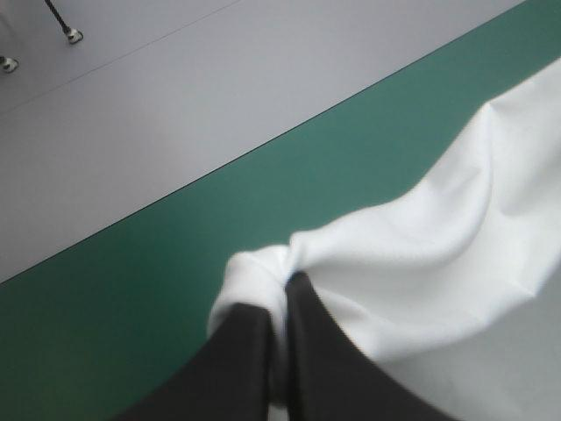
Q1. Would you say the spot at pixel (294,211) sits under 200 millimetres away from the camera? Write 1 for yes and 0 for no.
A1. 0

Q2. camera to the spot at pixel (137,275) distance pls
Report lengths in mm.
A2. I'd estimate 546 millimetres.

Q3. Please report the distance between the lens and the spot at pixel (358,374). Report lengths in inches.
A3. About 2.8 inches from the camera.

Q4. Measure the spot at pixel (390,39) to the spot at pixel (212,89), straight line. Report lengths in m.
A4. Looks like 0.311 metres.

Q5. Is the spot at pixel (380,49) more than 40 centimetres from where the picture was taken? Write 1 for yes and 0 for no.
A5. 1

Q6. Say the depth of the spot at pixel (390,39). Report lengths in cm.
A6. 73.4 centimetres or so.

